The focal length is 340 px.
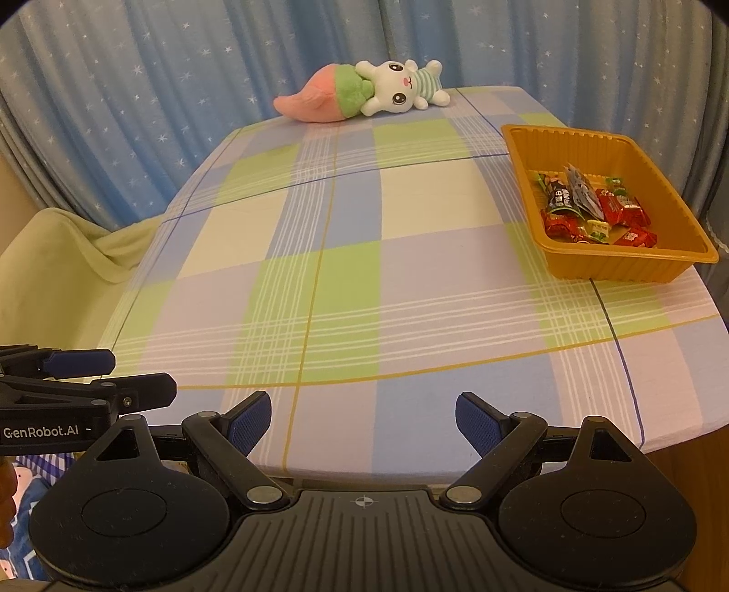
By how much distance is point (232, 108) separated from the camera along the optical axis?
81.9 cm

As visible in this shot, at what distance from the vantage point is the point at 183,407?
304 mm

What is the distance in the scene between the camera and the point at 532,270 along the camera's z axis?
1.037ft

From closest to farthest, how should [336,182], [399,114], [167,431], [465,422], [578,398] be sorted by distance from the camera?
[167,431], [465,422], [578,398], [336,182], [399,114]

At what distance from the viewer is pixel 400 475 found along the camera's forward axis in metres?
0.230

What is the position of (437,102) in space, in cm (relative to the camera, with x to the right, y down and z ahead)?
(16.0, -45.5, 61.5)

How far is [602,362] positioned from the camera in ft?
0.786

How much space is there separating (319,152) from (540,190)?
390 millimetres

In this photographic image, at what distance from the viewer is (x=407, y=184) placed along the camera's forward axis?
0.452m

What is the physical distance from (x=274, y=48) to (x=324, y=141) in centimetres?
41.6

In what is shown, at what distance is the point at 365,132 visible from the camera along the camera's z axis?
23.47 inches

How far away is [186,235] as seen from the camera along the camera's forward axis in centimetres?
51.0

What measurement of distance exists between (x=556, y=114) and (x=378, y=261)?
929 millimetres

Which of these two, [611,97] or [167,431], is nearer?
[167,431]

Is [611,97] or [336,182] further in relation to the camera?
[611,97]

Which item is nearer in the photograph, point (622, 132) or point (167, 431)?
point (167, 431)

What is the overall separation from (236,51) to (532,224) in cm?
90.1

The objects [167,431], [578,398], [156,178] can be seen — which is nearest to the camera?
[167,431]

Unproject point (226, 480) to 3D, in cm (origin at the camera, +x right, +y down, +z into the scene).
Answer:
(-2.8, 3.4, 6.1)

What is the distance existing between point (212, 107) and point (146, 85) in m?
0.245

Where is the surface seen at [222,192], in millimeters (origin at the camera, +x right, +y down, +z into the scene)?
(-261, -230, 570)

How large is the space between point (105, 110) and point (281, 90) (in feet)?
2.170

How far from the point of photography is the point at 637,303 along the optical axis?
0.261 metres
